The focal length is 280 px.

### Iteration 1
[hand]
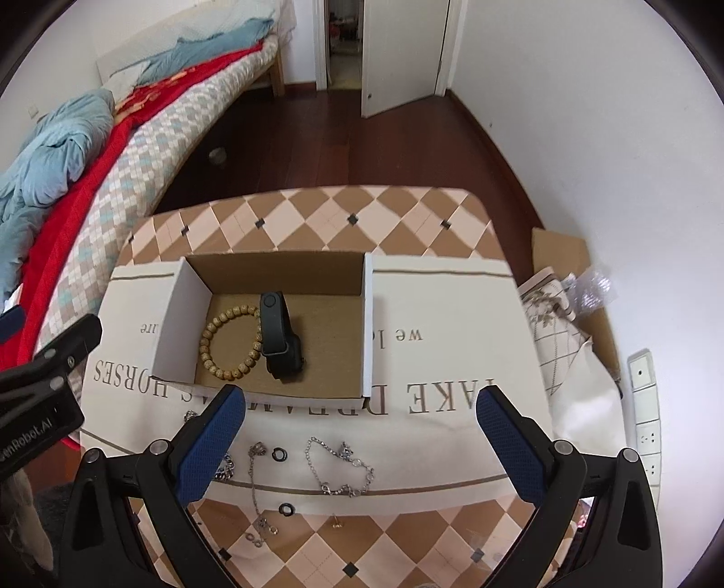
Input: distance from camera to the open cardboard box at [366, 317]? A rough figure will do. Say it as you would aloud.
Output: two hundred three millimetres
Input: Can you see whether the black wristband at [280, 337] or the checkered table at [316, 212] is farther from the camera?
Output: the checkered table
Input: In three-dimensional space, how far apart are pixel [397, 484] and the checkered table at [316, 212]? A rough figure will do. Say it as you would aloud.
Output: three hundred twenty-one millimetres
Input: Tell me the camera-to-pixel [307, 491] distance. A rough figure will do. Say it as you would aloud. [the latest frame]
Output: two hundred three millimetres

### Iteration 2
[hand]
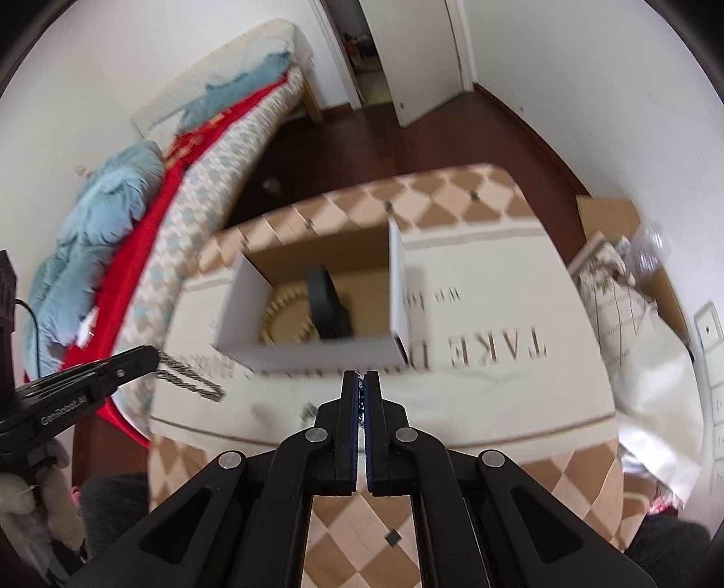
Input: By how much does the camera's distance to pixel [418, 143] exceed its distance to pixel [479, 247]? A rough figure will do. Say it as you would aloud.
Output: nine hundred thirty-eight millimetres
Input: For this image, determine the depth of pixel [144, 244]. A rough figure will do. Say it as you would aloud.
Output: four hundred ninety-nine millimetres
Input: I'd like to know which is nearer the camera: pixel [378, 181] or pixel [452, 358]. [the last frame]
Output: pixel [452, 358]
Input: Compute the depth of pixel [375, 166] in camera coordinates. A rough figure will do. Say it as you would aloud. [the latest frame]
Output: one thousand two hundred thirteen millimetres

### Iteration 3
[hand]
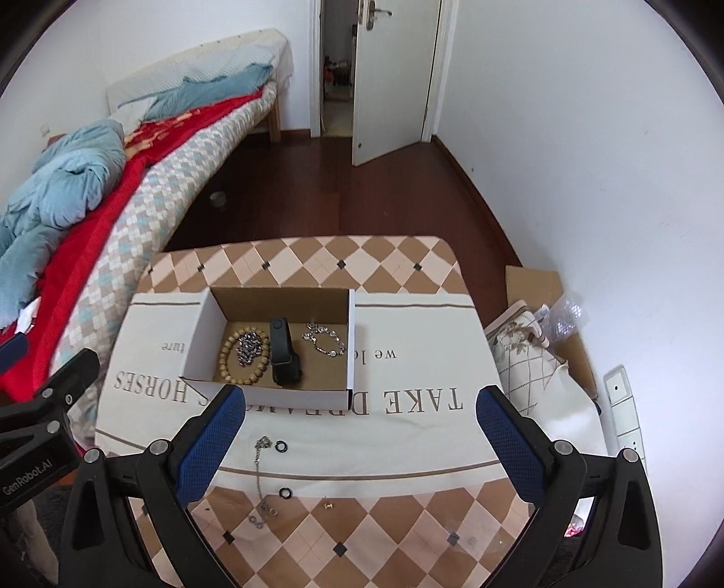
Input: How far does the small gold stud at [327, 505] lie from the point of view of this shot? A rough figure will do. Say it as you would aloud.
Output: two hundred thirty-five millimetres
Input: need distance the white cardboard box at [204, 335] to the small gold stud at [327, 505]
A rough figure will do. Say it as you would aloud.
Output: two hundred thirty-five millimetres
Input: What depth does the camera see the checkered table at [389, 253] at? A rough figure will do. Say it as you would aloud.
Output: four hundred fifty millimetres

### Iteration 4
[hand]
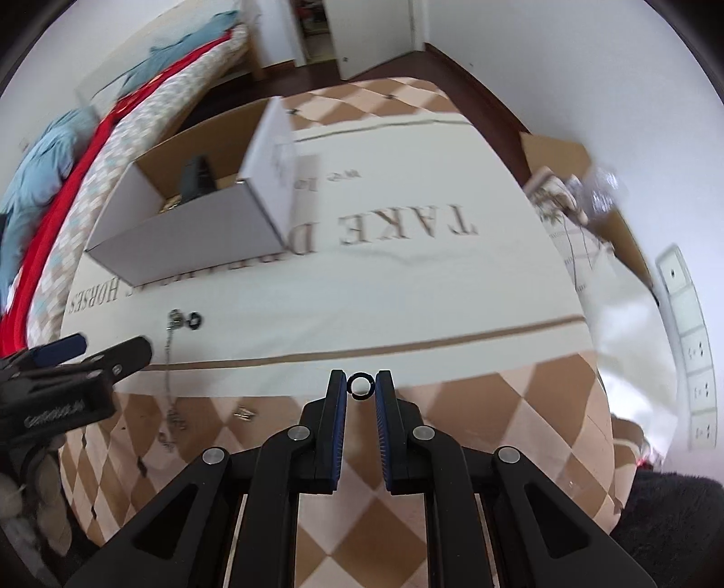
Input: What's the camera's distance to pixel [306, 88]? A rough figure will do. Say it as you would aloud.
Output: one thousand two hundred seven millimetres
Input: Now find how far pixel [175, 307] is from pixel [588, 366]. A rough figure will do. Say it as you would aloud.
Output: three hundred seven millimetres
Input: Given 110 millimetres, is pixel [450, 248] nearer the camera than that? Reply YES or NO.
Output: NO

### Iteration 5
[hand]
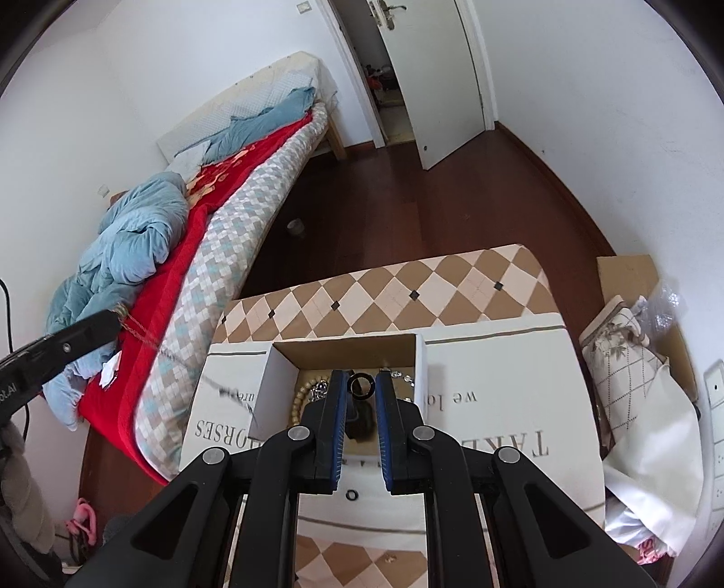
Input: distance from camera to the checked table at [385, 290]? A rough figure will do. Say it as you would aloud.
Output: four hundred twelve millimetres
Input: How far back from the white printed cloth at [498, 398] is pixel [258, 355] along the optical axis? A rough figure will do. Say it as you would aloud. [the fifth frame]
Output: one hundred forty-nine millimetres
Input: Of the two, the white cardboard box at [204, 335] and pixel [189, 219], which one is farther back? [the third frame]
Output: pixel [189, 219]

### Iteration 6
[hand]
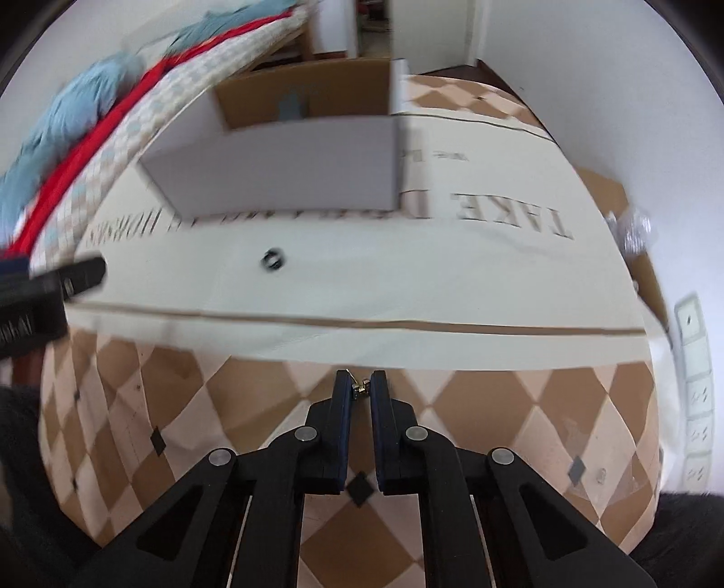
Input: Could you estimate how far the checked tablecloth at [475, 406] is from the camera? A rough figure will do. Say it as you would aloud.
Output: one hundred twenty-three millimetres
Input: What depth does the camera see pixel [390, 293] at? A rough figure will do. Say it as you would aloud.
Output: one hundred fifty millimetres
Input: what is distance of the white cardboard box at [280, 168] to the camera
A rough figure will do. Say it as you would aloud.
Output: one hundred forty-five millimetres
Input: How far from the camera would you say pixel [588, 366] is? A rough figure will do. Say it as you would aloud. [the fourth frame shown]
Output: one hundred thirty-four millimetres
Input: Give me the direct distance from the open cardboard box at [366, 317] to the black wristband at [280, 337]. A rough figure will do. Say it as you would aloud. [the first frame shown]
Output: seventy-two millimetres
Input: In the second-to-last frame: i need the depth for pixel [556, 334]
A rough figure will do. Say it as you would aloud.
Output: two hundred eighty-two millimetres
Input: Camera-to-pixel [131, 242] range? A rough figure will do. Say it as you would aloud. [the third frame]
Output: four hundred fifty millimetres
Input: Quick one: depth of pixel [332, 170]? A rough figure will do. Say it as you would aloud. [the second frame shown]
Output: one thousand three hundred two millimetres
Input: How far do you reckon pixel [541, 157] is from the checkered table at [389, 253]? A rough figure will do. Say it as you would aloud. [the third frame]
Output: eight hundred forty-five millimetres
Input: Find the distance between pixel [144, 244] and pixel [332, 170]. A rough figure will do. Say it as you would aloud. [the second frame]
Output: one thousand forty millimetres
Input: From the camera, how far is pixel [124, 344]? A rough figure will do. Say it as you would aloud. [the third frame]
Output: three hundred twenty-one millimetres
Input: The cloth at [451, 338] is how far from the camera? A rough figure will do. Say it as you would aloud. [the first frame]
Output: two hundred seventy-two millimetres
